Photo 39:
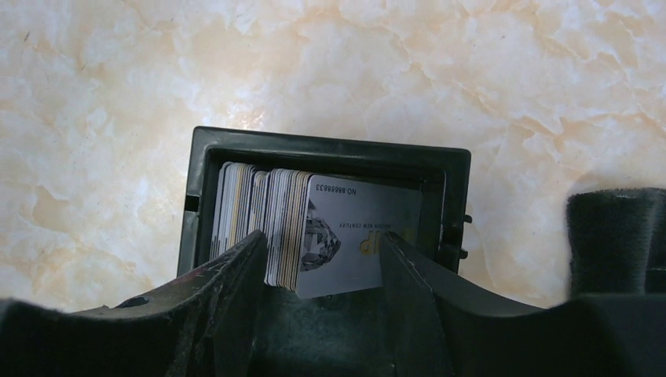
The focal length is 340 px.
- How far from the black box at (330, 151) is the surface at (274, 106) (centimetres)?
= 10.0
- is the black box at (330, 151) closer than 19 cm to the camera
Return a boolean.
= true
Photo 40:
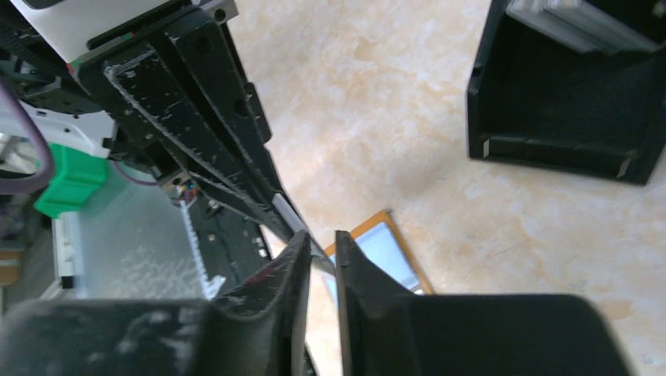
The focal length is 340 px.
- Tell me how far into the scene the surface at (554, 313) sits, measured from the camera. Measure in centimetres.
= 3.3
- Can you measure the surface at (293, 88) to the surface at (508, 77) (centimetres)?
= 27.1
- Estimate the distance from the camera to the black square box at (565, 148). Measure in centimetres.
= 24.2
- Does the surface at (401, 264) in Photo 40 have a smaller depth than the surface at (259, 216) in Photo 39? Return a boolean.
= false
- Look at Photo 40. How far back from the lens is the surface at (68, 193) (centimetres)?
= 71.2
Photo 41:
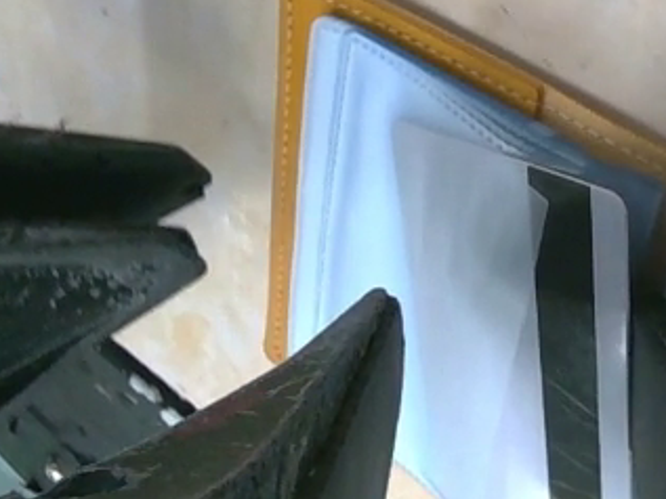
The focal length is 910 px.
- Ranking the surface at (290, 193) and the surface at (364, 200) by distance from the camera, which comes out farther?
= surface at (290, 193)
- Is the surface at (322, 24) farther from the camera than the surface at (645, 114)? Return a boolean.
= true
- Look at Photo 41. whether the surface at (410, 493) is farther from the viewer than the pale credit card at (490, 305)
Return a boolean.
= true
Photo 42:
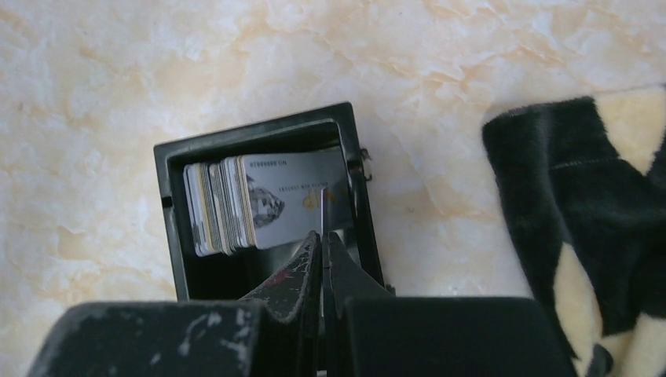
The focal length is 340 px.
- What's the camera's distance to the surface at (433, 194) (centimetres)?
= 25.0
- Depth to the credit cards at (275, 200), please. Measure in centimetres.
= 20.0
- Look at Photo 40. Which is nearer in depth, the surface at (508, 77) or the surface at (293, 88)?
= surface at (508, 77)
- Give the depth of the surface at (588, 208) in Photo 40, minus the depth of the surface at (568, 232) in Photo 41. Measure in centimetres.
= 13.0
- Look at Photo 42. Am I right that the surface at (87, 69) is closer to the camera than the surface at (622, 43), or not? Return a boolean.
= false
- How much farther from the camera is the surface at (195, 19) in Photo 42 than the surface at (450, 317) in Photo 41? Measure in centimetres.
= 11.2
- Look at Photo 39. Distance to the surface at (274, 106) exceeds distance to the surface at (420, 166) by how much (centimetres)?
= 8.8
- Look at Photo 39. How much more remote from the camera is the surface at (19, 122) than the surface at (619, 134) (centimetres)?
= 6.4
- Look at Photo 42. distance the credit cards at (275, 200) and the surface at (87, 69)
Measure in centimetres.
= 23.5
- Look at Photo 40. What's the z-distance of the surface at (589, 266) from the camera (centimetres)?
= 25.9
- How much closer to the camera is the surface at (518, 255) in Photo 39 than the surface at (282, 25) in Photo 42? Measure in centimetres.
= 6.5
